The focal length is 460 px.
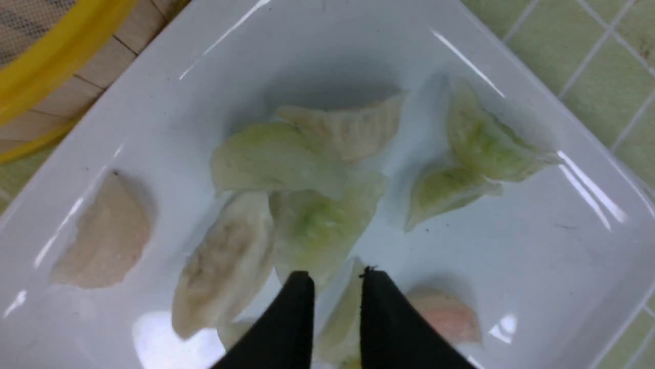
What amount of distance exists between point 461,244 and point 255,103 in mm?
114

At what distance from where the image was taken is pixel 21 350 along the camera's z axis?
176mm

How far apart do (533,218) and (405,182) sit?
0.07 meters

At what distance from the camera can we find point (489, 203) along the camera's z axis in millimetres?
217

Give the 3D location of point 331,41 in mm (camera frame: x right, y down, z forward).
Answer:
(1, -66, 204)

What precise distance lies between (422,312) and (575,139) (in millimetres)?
105

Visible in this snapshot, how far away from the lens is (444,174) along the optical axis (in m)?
0.20

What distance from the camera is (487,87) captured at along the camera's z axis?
0.691ft

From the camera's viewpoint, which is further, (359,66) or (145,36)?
(359,66)

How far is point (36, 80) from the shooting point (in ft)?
0.42

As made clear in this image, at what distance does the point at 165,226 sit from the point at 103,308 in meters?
0.04

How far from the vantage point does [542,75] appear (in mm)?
227

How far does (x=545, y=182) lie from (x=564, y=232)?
1.03 inches

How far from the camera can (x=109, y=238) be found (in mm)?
185

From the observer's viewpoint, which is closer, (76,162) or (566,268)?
(76,162)

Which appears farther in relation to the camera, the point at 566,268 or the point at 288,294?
the point at 566,268

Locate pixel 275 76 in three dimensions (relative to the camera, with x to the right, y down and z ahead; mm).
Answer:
(-24, -49, 200)

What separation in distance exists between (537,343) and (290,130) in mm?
154

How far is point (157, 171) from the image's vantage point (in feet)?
0.63

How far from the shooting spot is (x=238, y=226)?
19.0 centimetres

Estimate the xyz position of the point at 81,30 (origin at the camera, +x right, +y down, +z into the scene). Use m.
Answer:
(-0.071, -0.046, 0.133)

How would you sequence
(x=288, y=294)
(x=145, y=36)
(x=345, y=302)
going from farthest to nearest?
(x=345, y=302) > (x=145, y=36) > (x=288, y=294)

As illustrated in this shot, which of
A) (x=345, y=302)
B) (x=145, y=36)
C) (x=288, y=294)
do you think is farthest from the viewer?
(x=345, y=302)
